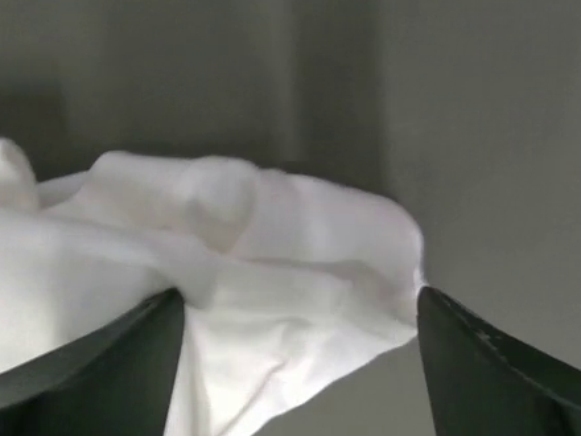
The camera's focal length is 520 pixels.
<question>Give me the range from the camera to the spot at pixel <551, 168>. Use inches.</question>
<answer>6.1 in.</answer>
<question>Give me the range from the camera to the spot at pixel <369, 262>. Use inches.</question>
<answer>5.7 in.</answer>
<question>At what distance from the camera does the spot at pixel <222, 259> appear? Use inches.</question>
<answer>5.3 in.</answer>
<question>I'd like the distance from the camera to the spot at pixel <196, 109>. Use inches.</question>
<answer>5.7 in.</answer>
